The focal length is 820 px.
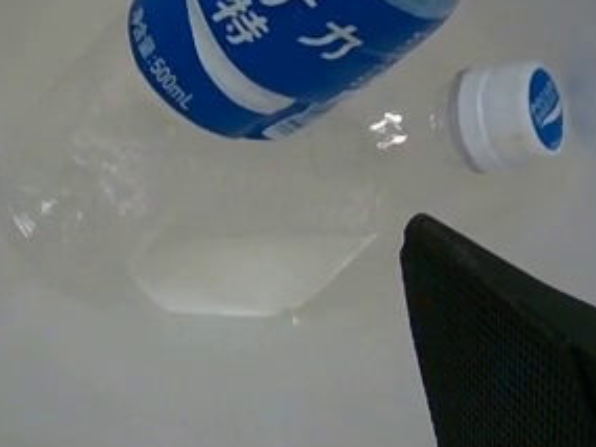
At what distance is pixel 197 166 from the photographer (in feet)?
1.28

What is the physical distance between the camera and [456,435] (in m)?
0.13

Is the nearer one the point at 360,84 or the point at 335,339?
the point at 360,84

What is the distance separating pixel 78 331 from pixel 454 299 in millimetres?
303

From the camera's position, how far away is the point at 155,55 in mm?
243

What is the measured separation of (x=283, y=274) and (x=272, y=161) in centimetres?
5.7

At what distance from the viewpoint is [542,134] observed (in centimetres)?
25.5

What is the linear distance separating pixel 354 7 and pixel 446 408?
0.11 meters

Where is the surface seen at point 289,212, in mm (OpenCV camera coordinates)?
(-5, -6, 415)

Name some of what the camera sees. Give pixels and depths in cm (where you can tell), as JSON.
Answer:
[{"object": "blue-label bottle", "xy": [308, 1], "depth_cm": 20.8}, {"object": "blue-and-white cap", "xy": [502, 118]}]

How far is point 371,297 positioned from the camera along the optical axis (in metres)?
0.42

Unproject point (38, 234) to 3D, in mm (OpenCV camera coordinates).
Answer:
(-124, 6, 384)

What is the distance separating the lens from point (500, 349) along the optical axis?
0.11m

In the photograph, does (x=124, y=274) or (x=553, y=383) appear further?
(x=124, y=274)

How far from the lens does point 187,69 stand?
0.24m

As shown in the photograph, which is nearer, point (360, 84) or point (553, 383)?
point (553, 383)

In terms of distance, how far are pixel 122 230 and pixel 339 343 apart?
12.2cm

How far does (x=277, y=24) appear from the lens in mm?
215
